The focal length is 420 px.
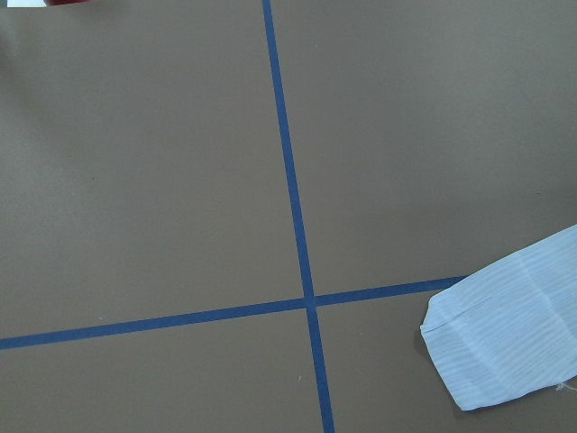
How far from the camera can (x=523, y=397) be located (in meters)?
0.39

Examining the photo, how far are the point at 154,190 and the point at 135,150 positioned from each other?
0.177 ft

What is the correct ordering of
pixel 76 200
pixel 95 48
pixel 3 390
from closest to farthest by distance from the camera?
1. pixel 3 390
2. pixel 76 200
3. pixel 95 48

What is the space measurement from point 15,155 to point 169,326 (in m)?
0.26

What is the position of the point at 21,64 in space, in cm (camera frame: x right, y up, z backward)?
(-31.6, 18.3, -49.3)

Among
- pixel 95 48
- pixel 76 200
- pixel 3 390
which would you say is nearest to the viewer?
pixel 3 390

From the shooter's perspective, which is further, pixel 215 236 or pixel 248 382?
pixel 215 236

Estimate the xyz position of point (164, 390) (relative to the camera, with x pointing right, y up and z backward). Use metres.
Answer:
(-0.115, -0.158, -0.387)

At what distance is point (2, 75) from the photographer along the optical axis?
488 millimetres

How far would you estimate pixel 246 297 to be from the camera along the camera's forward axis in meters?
0.41

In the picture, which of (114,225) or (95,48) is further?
(95,48)

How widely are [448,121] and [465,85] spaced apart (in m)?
0.05

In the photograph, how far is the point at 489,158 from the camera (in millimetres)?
459

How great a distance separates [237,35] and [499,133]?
32.5cm

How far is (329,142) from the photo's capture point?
464 millimetres

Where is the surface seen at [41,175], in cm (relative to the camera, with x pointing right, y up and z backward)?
(-26.7, 4.7, -45.0)

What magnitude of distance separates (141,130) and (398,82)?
299 mm

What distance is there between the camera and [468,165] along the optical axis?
17.96 inches

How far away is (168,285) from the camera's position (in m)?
0.42

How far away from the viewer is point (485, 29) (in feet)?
1.67

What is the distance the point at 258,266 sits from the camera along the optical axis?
1.383 ft

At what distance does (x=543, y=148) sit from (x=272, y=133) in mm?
300
